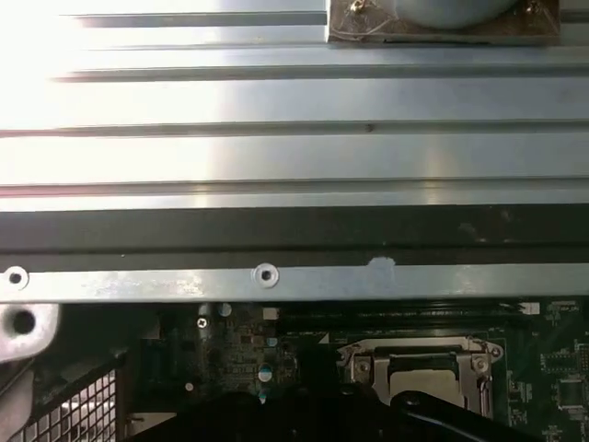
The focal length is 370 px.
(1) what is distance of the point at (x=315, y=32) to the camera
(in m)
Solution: approximately 0.254 m
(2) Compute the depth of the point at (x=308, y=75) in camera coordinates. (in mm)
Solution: approximately 252 mm
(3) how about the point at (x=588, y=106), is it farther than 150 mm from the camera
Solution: yes
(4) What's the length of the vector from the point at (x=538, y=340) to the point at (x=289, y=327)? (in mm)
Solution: approximately 152 mm
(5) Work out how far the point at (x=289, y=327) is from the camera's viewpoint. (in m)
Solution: approximately 0.217 m
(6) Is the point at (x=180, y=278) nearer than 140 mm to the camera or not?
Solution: yes
